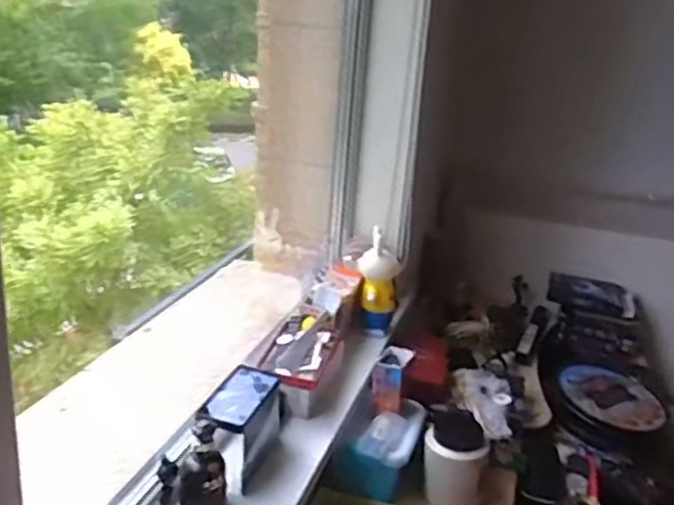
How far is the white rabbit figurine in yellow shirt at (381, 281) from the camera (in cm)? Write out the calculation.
Edges: (379, 227), (371, 332)
Real span ≈ 21.6 cm
Span in pixels = √((379 - 371)² + (332 - 227)²) = 105 px
Focal length ≈ 660 px
Distance from the camera = focal length × real span / span in pixels = 660 × 21.6 / 105 = 135.8 cm
